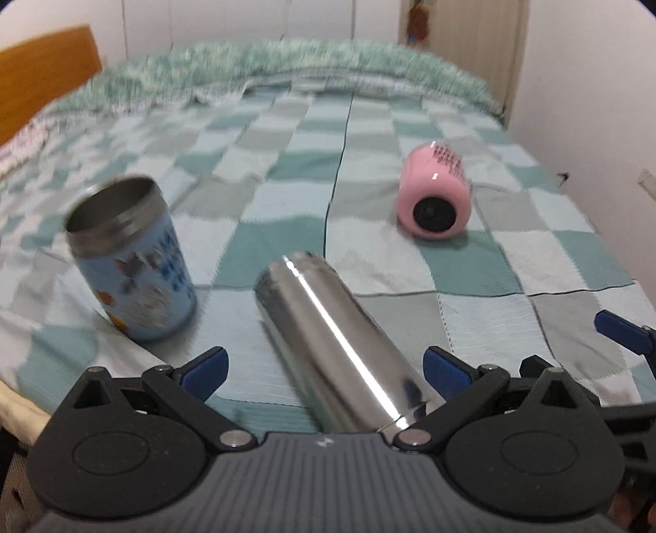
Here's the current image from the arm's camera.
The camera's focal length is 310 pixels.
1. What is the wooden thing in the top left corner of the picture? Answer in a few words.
The bed's headboard
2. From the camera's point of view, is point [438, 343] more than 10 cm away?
yep
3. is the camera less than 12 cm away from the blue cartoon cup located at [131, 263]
nope
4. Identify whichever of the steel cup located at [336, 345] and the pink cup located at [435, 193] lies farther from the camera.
The pink cup is the farther one.
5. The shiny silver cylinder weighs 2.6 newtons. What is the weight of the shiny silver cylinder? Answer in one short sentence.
The shiny silver cylinder weighs 2.6 newtons.
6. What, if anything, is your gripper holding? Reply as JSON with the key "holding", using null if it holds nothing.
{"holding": null}
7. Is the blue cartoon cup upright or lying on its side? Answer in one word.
Upright
